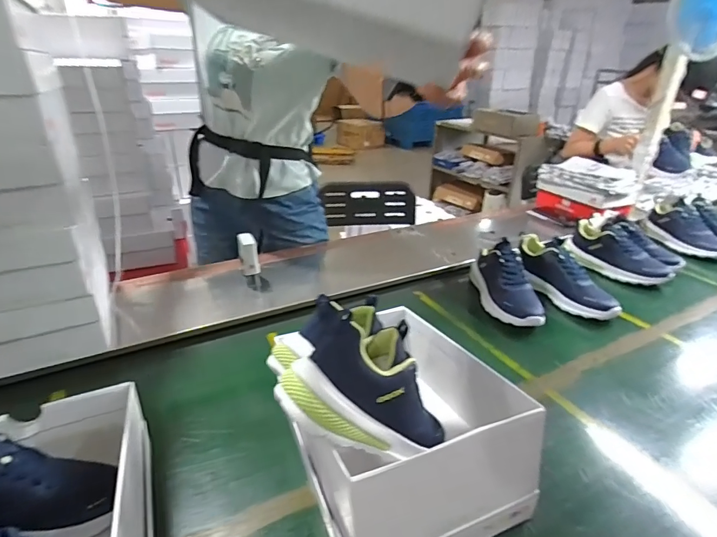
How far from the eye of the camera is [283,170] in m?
1.06

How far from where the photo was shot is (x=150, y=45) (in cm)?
162.7

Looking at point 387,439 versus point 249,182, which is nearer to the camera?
point 387,439

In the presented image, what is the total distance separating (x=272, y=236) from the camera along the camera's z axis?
111.9 cm

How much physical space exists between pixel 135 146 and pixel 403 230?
2.757 feet

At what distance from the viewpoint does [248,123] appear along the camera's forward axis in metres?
0.97

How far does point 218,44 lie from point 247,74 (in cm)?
9.0

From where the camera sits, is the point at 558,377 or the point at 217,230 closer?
the point at 558,377

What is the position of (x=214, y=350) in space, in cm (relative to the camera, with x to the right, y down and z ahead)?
(-26.6, 15.3, 77.8)

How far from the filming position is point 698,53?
116.4 centimetres

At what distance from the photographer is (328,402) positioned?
0.39m

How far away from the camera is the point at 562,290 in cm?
94.6

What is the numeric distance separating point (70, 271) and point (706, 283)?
141.7 centimetres

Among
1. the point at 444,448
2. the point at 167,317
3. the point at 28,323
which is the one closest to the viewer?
the point at 444,448

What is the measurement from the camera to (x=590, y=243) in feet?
3.68

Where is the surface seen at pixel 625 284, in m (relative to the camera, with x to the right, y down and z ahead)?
(0.676, 0.040, 1.062)

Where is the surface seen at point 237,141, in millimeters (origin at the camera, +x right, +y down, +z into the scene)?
(-290, -306, 1008)

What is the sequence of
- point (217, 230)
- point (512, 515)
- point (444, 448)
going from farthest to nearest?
1. point (217, 230)
2. point (512, 515)
3. point (444, 448)

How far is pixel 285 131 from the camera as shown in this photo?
3.339 feet

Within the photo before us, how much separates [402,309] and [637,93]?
5.677ft

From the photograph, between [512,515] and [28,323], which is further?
[28,323]

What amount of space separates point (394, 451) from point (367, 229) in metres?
1.78

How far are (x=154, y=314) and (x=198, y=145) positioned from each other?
0.46m
